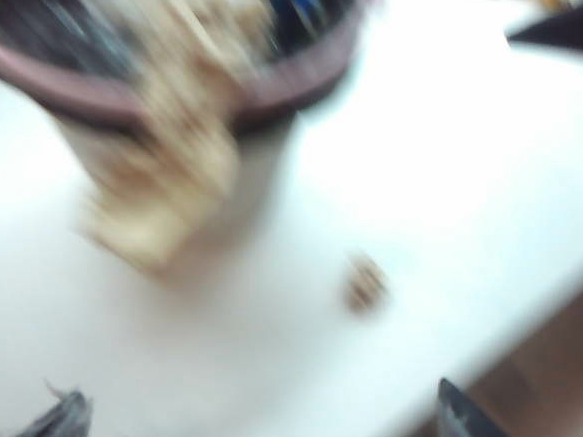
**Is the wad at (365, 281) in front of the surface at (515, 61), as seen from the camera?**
Yep.

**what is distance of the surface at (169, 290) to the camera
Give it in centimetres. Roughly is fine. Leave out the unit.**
43

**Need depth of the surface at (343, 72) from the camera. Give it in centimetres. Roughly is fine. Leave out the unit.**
26

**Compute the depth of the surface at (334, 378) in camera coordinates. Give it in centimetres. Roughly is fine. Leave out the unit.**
42

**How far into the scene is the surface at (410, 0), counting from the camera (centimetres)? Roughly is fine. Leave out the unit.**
69

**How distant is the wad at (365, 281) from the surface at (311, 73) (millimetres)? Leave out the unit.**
269

